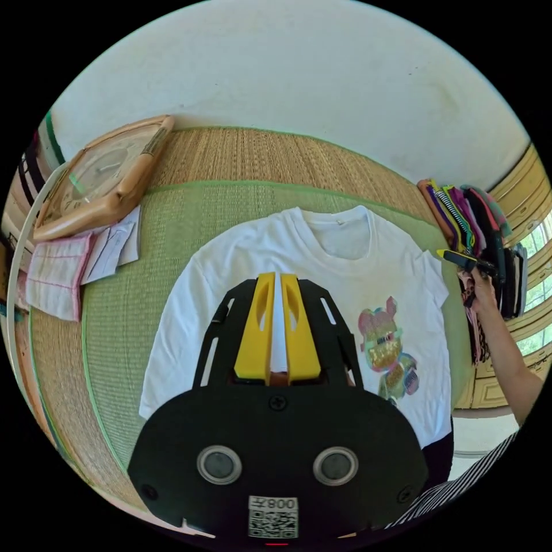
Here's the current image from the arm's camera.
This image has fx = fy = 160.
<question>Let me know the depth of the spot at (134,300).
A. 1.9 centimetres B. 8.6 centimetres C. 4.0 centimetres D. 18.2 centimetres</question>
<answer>D.</answer>
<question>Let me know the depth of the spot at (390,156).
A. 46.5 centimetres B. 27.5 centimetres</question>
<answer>A.</answer>
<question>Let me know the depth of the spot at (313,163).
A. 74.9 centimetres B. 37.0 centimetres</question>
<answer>B.</answer>
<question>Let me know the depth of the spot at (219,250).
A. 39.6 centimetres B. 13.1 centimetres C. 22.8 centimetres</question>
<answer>C.</answer>
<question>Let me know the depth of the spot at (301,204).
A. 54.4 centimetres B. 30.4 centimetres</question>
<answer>B.</answer>
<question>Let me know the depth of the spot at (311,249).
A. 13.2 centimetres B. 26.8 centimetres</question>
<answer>B.</answer>
